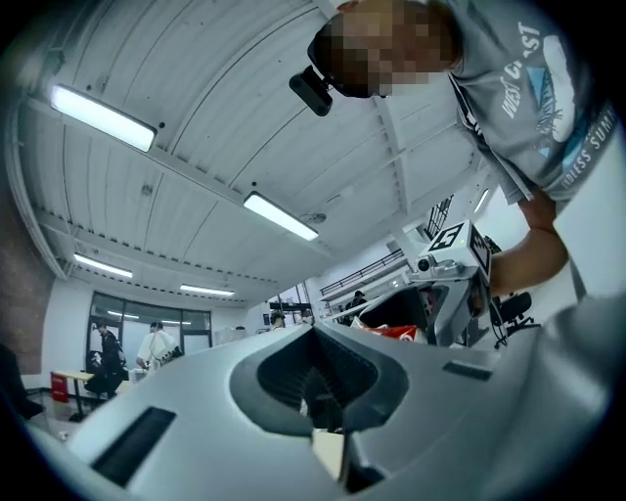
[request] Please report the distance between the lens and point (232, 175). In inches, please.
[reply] Roughly 62.6 inches from the viewpoint.
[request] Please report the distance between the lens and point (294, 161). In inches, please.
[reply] Roughly 70.2 inches from the viewpoint.
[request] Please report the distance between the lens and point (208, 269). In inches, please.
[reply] Roughly 127.1 inches from the viewpoint.
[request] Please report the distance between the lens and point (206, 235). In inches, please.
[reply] Roughly 89.4 inches from the viewpoint.
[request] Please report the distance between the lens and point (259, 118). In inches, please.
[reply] Roughly 44.9 inches from the viewpoint.
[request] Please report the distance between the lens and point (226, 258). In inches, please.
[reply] Roughly 124.5 inches from the viewpoint.
